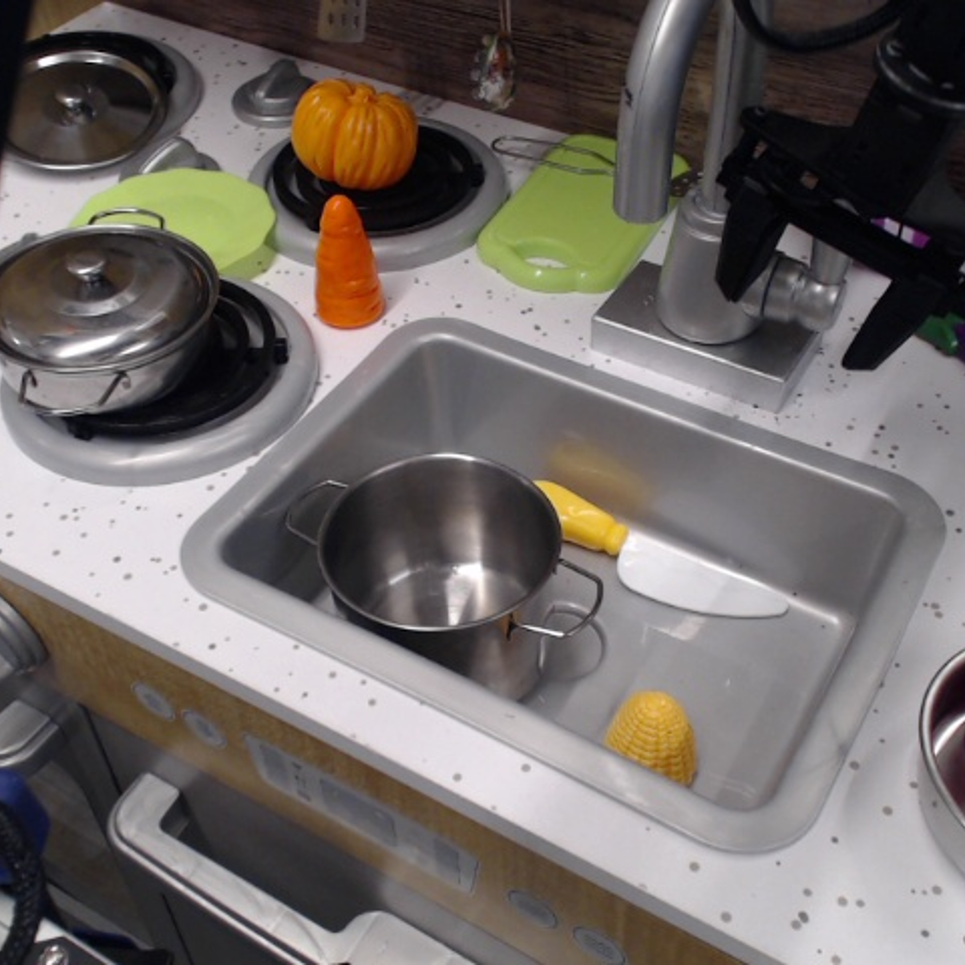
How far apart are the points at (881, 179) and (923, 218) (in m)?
0.021
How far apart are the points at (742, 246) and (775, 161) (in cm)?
3.2
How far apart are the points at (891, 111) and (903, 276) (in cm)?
5.8
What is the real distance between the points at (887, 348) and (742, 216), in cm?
7.0
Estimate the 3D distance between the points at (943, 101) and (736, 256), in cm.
9.9
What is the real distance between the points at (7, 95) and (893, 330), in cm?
35.1
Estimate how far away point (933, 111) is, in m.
0.366
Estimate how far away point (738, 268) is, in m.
0.451
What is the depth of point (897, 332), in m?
0.429
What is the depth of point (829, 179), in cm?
40.9
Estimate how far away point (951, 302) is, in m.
0.421
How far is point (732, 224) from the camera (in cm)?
43.8
